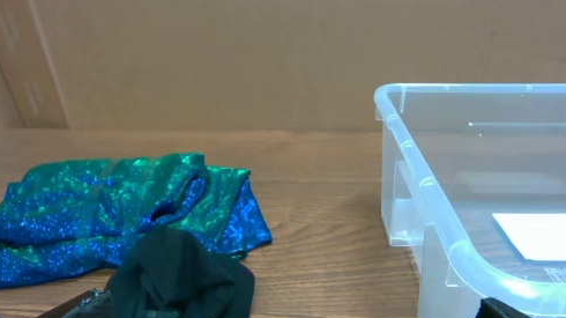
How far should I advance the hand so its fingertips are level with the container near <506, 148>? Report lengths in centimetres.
About 29.2 centimetres.

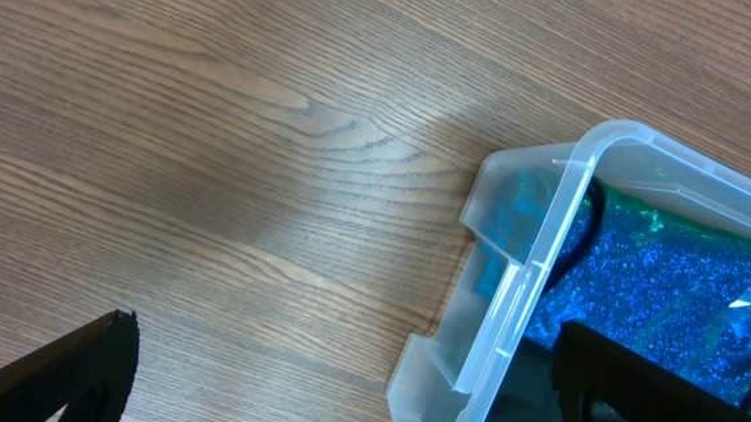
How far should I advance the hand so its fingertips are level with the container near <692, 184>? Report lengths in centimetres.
About 15.5 centimetres.

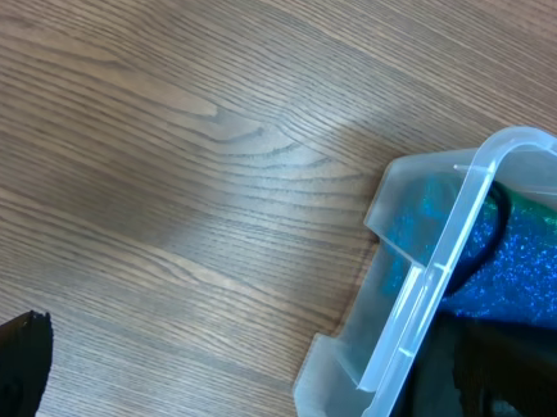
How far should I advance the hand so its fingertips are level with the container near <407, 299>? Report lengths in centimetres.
About 11.2 centimetres.

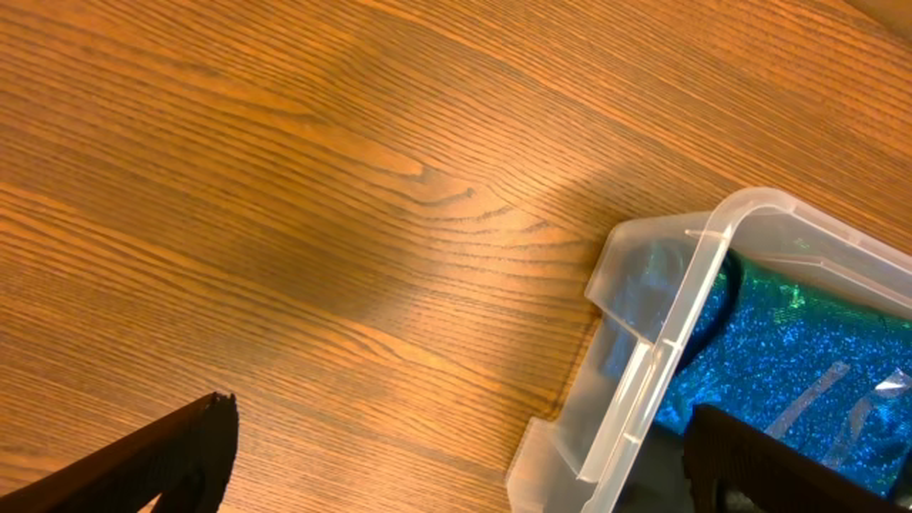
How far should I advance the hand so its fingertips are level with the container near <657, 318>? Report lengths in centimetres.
About 12.6 centimetres.

